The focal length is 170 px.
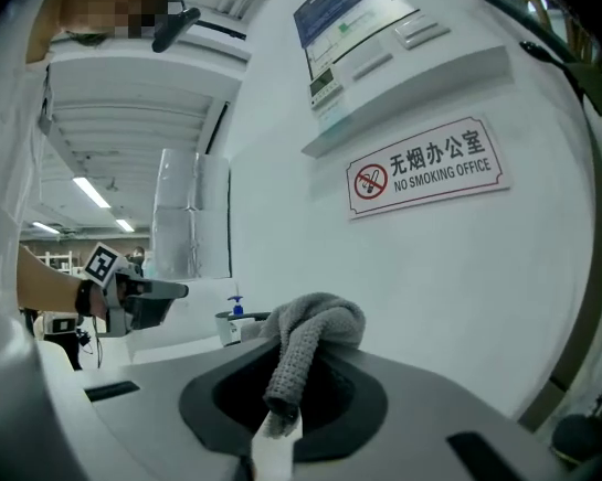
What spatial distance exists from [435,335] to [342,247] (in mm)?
221

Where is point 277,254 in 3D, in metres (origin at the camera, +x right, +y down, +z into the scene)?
(-0.070, 0.042, 0.496)

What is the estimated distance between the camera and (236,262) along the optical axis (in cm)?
73.9

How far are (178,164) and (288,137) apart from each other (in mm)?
604

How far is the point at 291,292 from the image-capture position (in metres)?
0.441

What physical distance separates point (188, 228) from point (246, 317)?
569mm

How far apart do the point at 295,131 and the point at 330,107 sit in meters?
0.185

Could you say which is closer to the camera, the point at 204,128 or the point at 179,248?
the point at 179,248

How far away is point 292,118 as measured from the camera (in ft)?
1.525

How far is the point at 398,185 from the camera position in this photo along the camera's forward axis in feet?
0.811

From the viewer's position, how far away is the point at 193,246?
2.279 ft

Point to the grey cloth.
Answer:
(323,320)

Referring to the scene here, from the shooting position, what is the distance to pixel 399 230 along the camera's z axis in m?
0.247

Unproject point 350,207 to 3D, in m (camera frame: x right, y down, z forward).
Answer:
(0.097, -0.064, 0.317)

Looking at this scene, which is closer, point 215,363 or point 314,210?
point 215,363

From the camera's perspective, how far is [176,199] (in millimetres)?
661

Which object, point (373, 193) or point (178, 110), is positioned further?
point (178, 110)

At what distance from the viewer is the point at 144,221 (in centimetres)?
294.8
